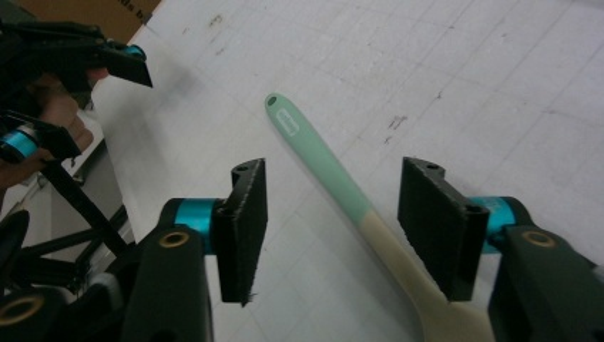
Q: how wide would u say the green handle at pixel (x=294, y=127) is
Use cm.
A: 1.5
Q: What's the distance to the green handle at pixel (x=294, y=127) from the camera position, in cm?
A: 17.8
